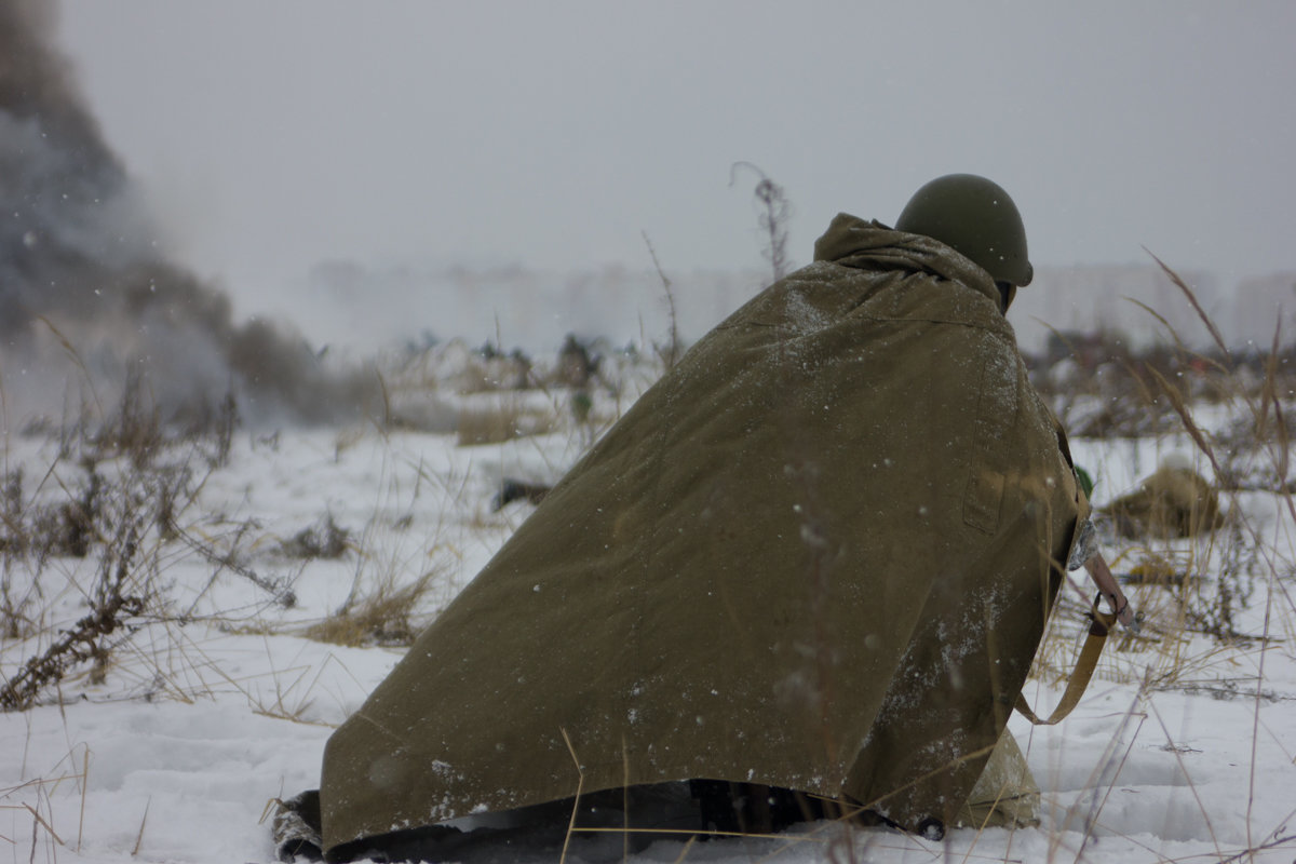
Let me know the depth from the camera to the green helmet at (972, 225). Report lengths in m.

Its depth is about 2.18 m.

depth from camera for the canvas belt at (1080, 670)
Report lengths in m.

Estimated at 1.89 m.

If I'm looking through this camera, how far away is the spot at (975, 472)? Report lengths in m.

Maybe 1.74 m.

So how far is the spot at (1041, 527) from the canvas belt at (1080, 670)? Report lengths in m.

It comes to 0.30 m.

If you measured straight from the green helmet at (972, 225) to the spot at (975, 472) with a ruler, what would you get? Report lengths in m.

About 0.67 m.

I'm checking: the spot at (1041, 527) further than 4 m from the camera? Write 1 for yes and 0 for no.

0

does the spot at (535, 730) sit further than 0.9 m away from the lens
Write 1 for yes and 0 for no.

1

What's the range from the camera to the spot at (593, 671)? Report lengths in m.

1.74 m.

